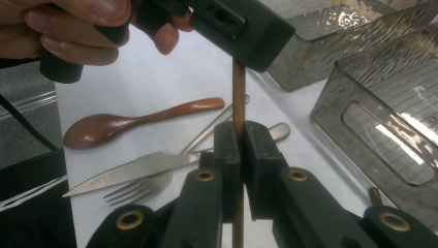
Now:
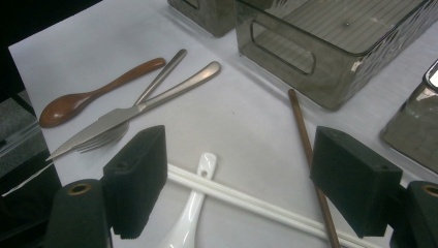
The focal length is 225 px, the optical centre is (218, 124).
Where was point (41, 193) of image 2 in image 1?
[41, 224]
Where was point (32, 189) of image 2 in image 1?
[30, 214]
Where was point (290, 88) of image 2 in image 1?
[373, 185]
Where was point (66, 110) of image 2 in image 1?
[100, 133]
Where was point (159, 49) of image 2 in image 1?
[218, 85]
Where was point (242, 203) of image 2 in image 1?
out of view
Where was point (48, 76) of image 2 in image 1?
[84, 81]
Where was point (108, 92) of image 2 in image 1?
[152, 123]
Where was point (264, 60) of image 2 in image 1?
[347, 142]
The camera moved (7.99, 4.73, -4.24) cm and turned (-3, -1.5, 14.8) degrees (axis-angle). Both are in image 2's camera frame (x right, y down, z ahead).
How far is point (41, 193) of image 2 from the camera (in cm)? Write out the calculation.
Match in image 1: (41, 224)
Lens distortion: small
With the camera's turn undone = (41, 224) rotated by (3, 1.5, -14.8) degrees = (83, 248)
Disparity in y = 248 - 193 = 55 px
Pixels from centre = 248 - 124 = 124 px
Depth = (focal length × move down - pixels from centre × move ahead) / disparity = (225 × 4.73 - 124 × (-4.24)) / 55 = (1064.25 - (-525.76)) / 55 = 1590.01 / 55 = 28.9 cm
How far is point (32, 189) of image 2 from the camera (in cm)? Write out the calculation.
Match in image 1: (30, 214)
Lens distortion: small
With the camera's turn undone = (30, 214) rotated by (3, 1.5, -14.8) degrees = (70, 241)
Disparity in y = 241 - 189 = 52 px
Pixels from centre = 241 - 124 = 117 px
Depth = (focal length × move down - pixels from centre × move ahead) / disparity = (225 × 4.73 - 117 × (-4.24)) / 52 = (1064.25 - (-496.08)) / 52 = 1560.33 / 52 = 30.0 cm
